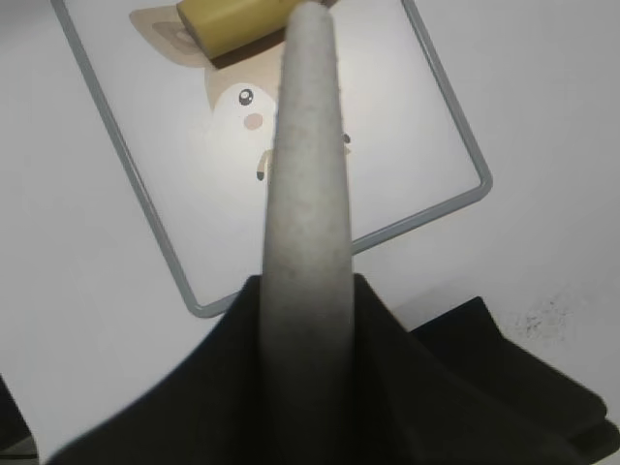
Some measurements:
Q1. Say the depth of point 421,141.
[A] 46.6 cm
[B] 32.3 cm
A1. [B] 32.3 cm

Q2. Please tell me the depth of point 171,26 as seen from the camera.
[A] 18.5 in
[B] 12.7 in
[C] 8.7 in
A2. [B] 12.7 in

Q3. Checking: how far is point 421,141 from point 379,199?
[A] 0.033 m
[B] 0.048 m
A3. [B] 0.048 m

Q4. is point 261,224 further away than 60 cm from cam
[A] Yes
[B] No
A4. [B] No

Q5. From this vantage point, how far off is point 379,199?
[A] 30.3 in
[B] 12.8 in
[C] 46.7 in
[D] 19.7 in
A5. [B] 12.8 in

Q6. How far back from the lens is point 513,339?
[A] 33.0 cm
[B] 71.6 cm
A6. [A] 33.0 cm

